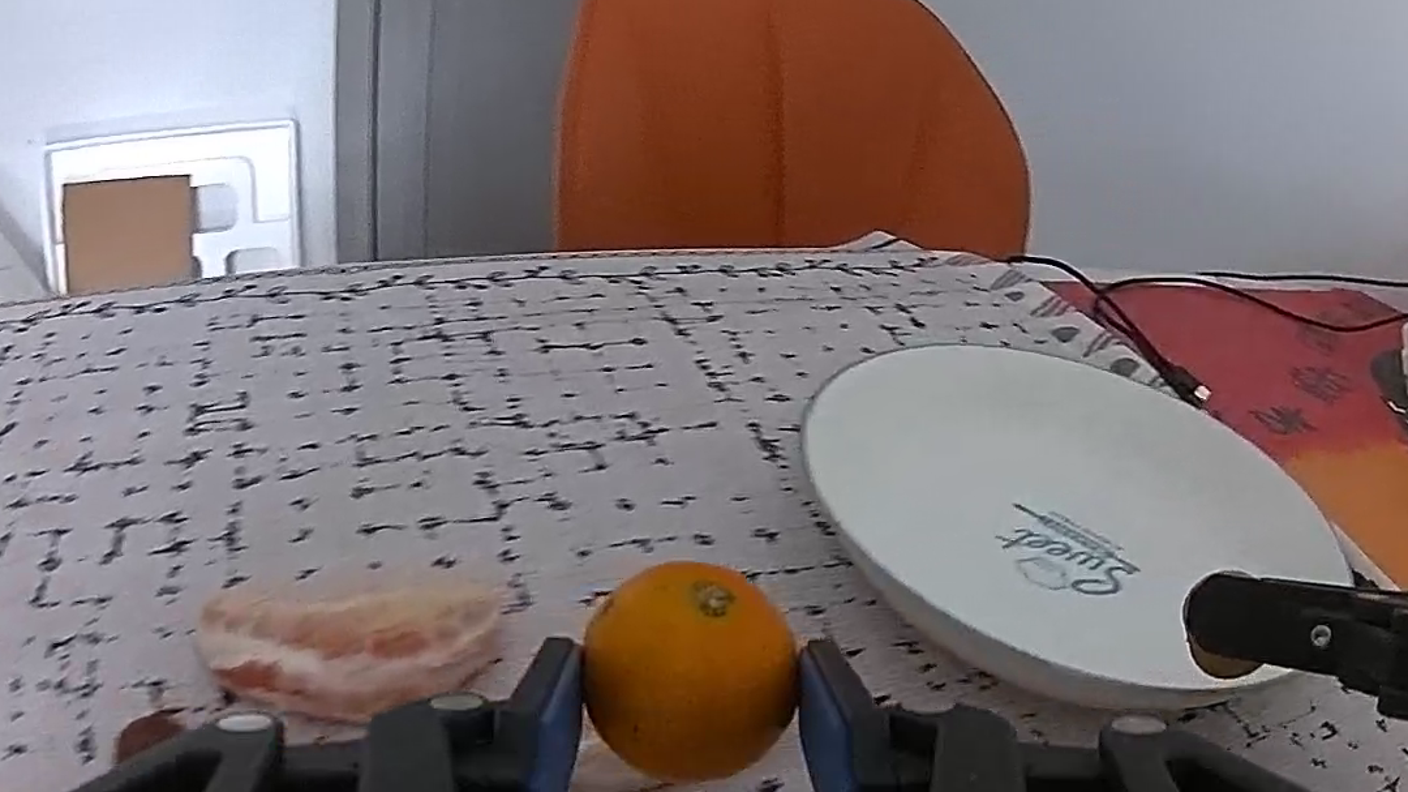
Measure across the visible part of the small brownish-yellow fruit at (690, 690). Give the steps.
Actual size ≈ 3.4 cm
Edge pixels: (690, 563), (690, 780)
Size in the image = 780 - 563 = 217 px
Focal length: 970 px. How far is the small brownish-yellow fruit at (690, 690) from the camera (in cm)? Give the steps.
Distance = focal length * actual size / size in the image = 970 * 3.4 / 217 = 15.2 cm
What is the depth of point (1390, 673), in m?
0.131
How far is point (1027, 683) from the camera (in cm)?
24.8
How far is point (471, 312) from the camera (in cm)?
45.2
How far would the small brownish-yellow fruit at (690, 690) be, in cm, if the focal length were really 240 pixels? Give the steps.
Distance = focal length * actual size / size in the image = 240 * 3.4 / 217 = 3.8 cm
